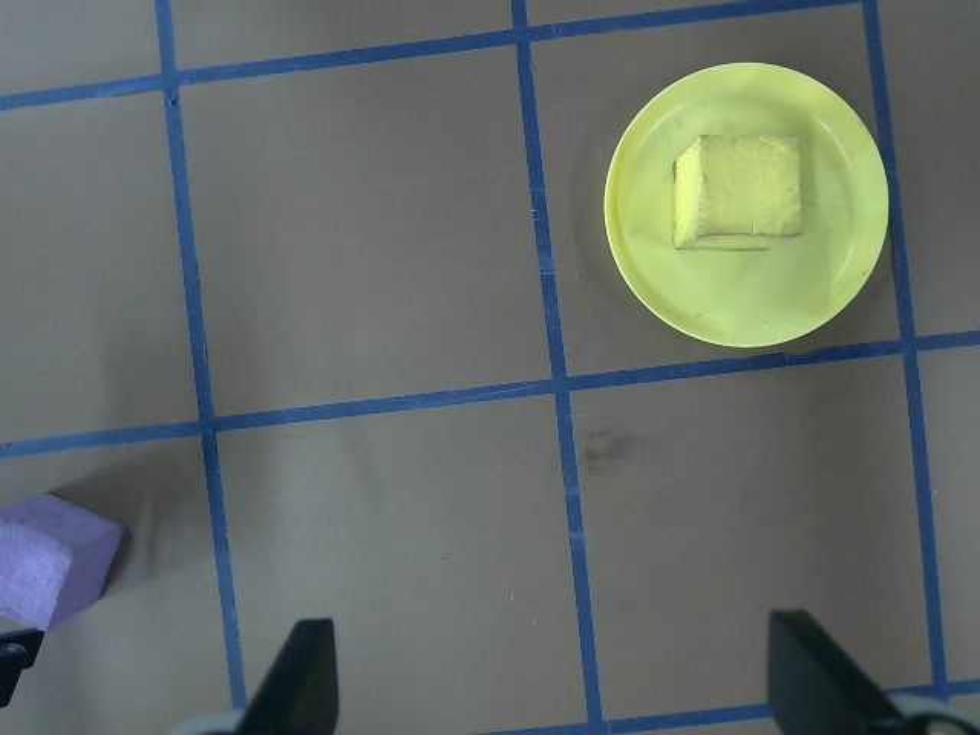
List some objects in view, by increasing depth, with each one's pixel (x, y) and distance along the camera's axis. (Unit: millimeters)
1. yellow cube: [734, 192]; 417 mm
2. purple cube: [57, 555]; 429 mm
3. yellow plate: [784, 293]; 475 mm

